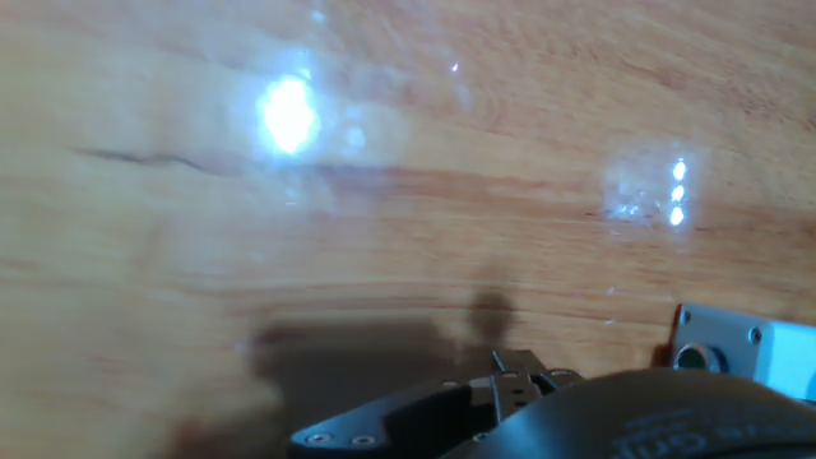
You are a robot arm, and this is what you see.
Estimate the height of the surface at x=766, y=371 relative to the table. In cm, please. 7 cm
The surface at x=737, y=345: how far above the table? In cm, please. 6 cm
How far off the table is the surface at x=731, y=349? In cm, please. 5 cm
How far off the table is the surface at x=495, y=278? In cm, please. 0 cm
